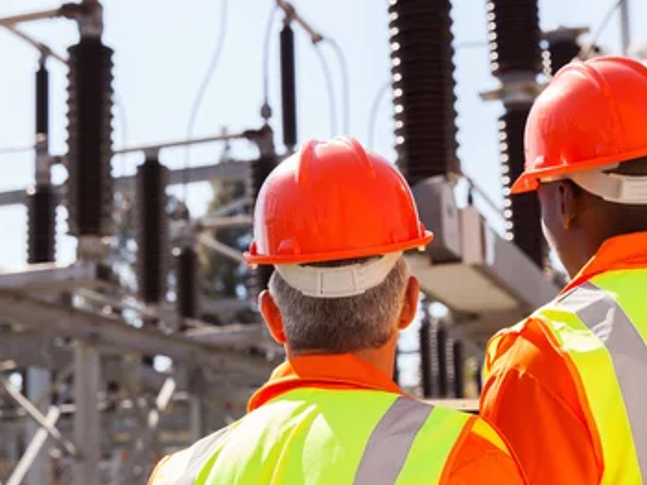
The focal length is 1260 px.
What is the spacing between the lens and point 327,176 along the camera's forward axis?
184 cm

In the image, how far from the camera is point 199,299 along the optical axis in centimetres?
1118

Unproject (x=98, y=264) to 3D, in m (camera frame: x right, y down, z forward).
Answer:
(-1.17, 0.12, 6.61)

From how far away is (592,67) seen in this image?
214 cm

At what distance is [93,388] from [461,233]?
4.48 m

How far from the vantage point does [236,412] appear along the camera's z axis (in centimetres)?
1214

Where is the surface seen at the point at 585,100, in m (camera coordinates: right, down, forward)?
(0.43, -0.24, 2.08)

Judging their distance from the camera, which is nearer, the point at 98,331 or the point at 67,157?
the point at 67,157

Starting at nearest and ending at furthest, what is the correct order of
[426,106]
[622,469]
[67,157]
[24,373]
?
[622,469], [426,106], [67,157], [24,373]

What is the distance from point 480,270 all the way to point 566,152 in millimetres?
2481

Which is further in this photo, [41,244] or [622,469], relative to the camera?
[41,244]

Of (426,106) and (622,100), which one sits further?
(426,106)

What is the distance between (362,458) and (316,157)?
21.3 inches

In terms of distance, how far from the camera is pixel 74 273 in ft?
21.8

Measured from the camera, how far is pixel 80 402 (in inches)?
321

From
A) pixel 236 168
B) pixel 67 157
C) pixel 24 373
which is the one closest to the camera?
pixel 67 157

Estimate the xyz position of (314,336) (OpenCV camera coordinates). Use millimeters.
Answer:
(-12, 126, 1679)

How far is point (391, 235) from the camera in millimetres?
1767

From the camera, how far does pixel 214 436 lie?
67.3 inches

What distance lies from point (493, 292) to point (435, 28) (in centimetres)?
108

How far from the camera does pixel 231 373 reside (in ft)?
36.0

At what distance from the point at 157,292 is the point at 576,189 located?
6912 mm

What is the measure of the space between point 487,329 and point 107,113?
2379 mm
